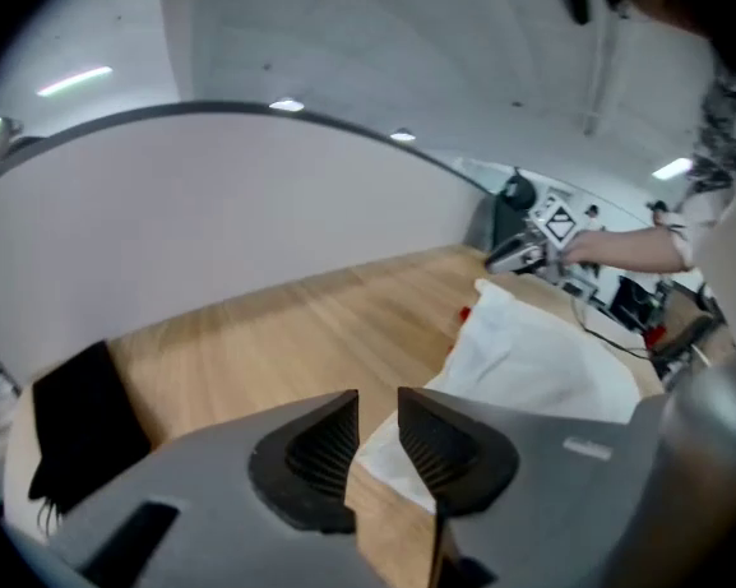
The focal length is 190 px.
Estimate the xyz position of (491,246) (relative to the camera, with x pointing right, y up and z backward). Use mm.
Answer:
(556, 215, -768)

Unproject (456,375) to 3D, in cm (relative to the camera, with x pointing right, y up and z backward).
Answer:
(9.2, -8.6, -18.2)

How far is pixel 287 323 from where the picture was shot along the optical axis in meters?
0.227

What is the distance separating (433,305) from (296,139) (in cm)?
31.4

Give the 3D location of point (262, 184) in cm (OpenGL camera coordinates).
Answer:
(-13.2, 13.7, -20.5)

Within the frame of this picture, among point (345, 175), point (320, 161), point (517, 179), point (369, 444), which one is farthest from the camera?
point (517, 179)

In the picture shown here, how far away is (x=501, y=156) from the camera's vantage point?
3.585 meters

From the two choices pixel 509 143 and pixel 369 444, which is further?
pixel 509 143

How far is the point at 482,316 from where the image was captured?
0.884 ft

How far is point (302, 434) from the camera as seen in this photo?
2.50 inches

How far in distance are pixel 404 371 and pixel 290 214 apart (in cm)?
25.2

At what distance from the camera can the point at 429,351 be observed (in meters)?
0.220

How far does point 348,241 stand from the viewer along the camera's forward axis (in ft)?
1.156

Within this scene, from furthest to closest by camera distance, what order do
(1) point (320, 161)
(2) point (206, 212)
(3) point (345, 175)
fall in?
(3) point (345, 175) > (1) point (320, 161) > (2) point (206, 212)

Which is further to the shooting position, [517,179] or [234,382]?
[517,179]

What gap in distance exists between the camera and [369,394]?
0.165 metres

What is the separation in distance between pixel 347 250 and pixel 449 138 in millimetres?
5800

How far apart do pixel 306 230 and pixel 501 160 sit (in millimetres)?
5834

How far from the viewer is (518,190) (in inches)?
25.80

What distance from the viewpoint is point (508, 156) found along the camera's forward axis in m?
3.479

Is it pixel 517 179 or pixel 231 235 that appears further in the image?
pixel 517 179

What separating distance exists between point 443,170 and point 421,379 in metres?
0.502

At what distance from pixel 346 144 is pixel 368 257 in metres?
0.220
